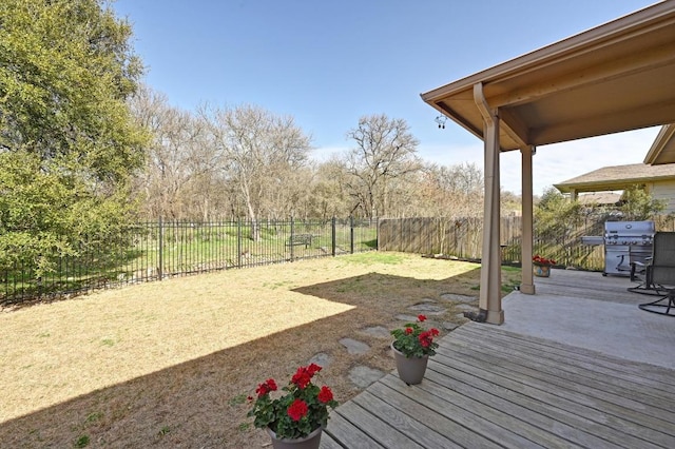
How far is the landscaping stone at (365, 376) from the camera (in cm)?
230.3
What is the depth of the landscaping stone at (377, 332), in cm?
331.5
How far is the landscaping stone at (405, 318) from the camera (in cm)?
377.2
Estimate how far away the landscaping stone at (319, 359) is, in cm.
262.1
